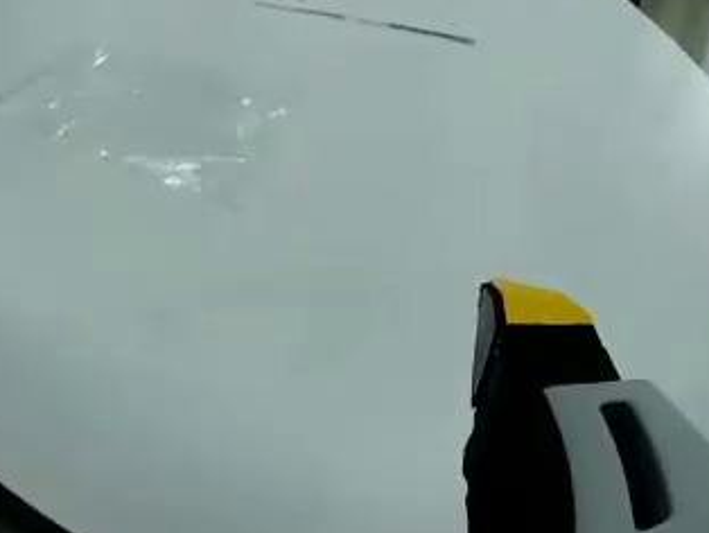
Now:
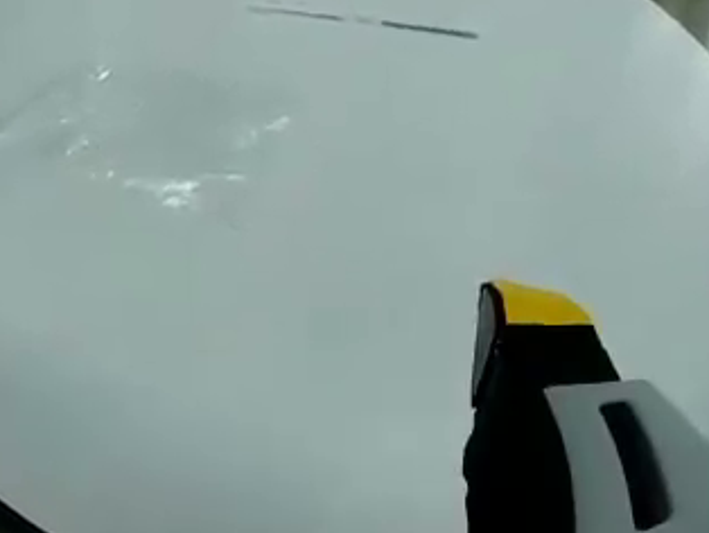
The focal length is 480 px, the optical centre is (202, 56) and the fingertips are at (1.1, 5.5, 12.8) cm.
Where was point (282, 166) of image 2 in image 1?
[283, 158]
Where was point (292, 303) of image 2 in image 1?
[292, 289]
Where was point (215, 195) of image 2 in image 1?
[216, 177]
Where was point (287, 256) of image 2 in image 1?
[287, 242]
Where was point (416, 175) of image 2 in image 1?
[416, 171]
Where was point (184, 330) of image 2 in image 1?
[182, 312]
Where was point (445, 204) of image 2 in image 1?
[444, 201]
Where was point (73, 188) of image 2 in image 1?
[71, 169]
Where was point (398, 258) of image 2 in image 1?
[397, 250]
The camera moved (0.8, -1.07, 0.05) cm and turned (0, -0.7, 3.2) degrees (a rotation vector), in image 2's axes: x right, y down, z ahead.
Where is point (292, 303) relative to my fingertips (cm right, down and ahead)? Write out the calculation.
In image 1: (292, 289)
Lens distortion: too large to triangulate
Depth by eye ≈ 21.7 cm
Right of the camera ≈ 4.6 cm
Down from the camera ≈ 12.5 cm
From the fingertips = (right, down, depth) - fingertips = (4.6, 12.5, 21.7) - (1.1, 5.5, 12.8) = (3.5, 7.0, 8.9) cm
Is that point where the fingertips would close? no
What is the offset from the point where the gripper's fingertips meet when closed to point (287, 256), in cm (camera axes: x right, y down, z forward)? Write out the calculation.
In image 1: (287, 242)
Lens distortion: too large to triangulate
Depth by eye ≈ 24.8 cm
Right of the camera ≈ 4.8 cm
Down from the camera ≈ 11.1 cm
From the fingertips = (right, down, depth) - fingertips = (4.8, 11.1, 24.8) - (1.1, 5.5, 12.8) = (3.7, 5.6, 12.0) cm
Is that point where the fingertips would close? no
